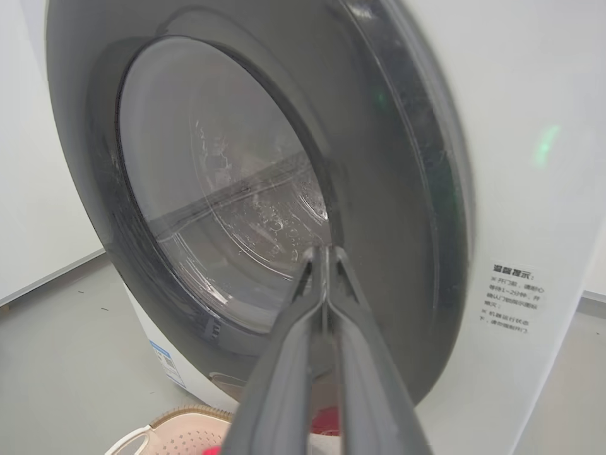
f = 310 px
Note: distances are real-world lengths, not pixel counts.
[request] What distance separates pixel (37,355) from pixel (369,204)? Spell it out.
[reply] ninety-one centimetres
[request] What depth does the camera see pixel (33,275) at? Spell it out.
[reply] ninety-two centimetres
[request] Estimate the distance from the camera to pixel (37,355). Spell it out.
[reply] seventy-one centimetres
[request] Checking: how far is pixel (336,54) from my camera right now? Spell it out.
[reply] fourteen centimetres
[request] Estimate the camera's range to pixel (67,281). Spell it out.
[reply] ninety-seven centimetres
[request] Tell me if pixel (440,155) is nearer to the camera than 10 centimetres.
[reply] no
